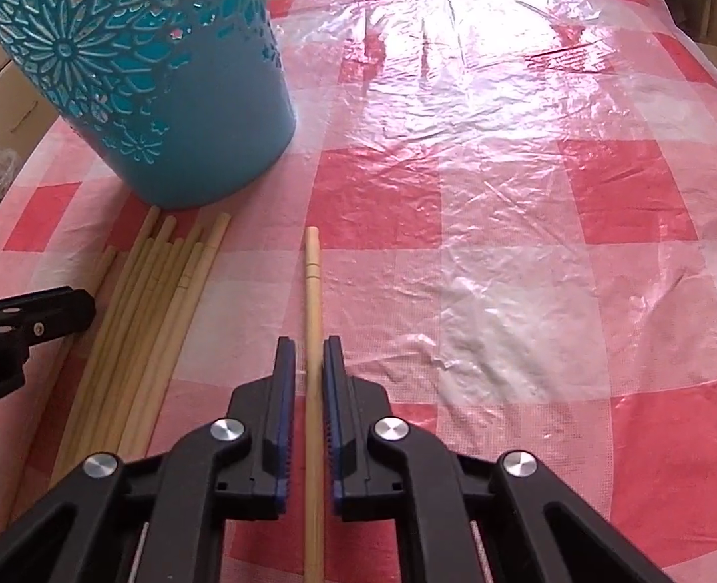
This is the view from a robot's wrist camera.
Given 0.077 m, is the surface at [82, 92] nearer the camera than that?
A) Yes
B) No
B) No
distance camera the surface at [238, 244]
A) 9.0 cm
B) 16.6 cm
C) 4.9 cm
B) 16.6 cm
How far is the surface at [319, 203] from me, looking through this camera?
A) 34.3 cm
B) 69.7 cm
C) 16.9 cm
C) 16.9 cm
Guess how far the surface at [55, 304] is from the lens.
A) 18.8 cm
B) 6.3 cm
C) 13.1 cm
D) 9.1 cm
C) 13.1 cm
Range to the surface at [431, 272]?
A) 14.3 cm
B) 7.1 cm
A) 14.3 cm
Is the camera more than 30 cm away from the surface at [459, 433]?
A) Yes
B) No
B) No
